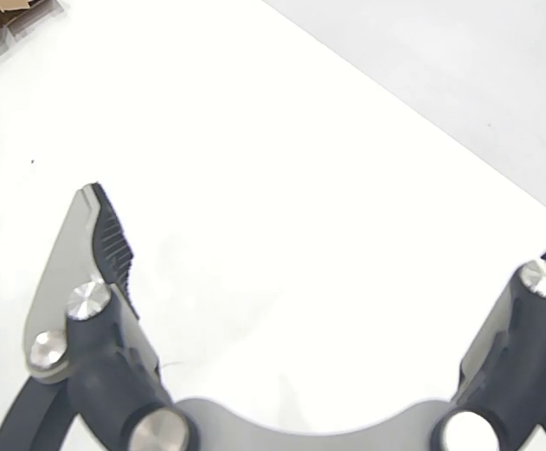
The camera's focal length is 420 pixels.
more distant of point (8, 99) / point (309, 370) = point (8, 99)
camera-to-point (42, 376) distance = 3.4 inches
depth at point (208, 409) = 2.8 inches
